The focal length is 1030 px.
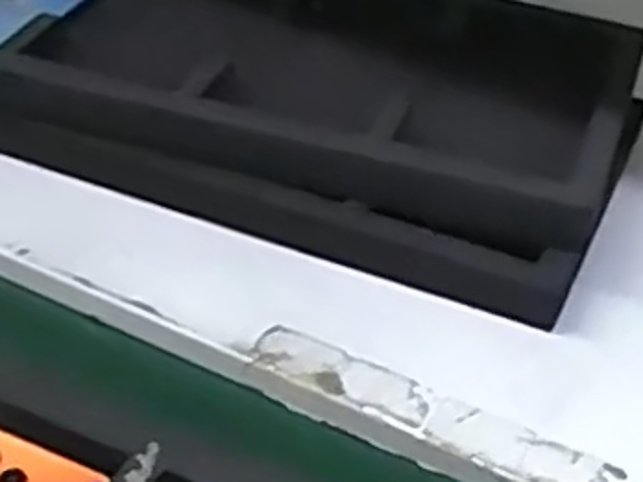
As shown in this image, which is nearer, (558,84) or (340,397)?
(340,397)

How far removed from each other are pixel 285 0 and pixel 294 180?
0.17 m

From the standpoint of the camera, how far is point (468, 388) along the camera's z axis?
51.4cm

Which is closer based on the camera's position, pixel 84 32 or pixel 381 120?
pixel 381 120

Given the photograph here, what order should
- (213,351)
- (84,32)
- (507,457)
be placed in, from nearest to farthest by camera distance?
1. (507,457)
2. (213,351)
3. (84,32)

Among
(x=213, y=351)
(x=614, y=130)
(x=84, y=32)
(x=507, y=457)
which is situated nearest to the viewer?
(x=507, y=457)

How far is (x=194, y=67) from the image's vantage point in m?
0.63

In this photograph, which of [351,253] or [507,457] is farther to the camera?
[351,253]

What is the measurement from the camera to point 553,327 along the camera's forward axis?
54.9 cm

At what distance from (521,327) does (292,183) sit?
0.15m

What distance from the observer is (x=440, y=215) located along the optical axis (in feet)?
1.84

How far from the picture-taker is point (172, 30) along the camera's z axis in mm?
664

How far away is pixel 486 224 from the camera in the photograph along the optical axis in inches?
21.91

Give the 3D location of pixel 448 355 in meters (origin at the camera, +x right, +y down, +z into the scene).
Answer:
(0.066, 0.059, 0.529)

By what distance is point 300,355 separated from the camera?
0.54 meters

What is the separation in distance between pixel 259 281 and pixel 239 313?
0.070ft

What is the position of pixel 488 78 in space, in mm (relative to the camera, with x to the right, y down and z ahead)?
(105, -101, 641)

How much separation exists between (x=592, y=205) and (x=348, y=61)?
0.18 meters

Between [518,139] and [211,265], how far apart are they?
19.0 centimetres

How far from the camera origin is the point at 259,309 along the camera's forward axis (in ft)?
1.94

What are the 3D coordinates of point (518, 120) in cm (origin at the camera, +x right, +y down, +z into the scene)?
(11.6, -7.0, 60.0)

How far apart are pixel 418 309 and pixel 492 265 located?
4.7 centimetres

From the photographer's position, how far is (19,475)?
1.341 ft
